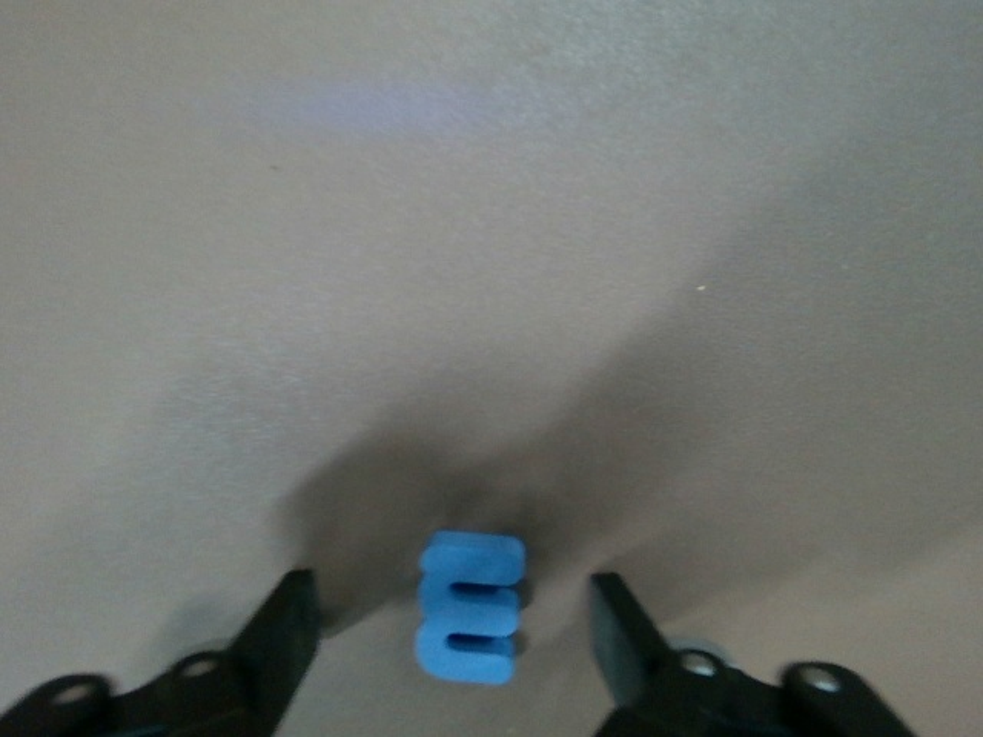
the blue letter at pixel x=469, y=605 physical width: 0.02 m.
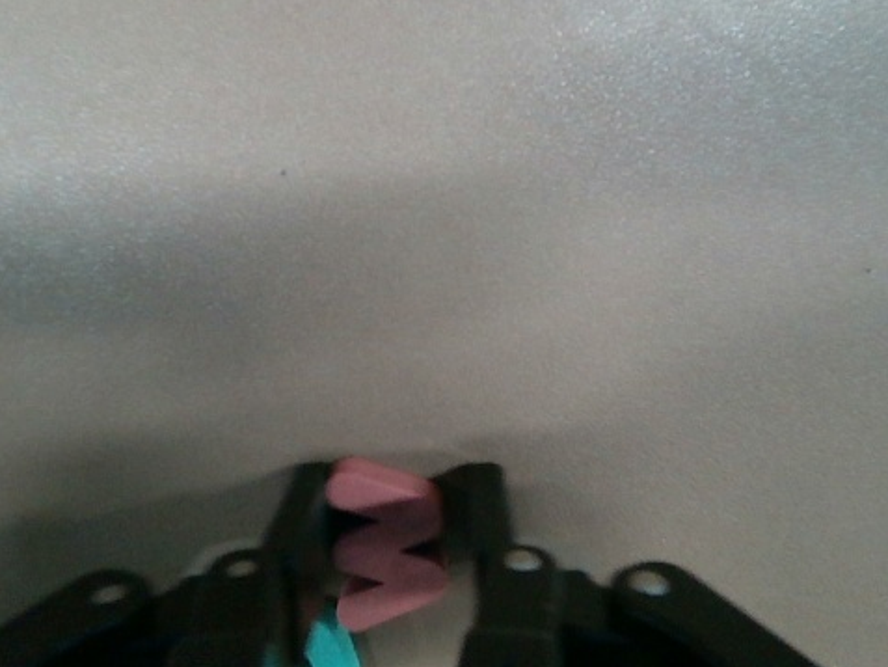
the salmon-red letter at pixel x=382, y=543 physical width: 0.02 m.
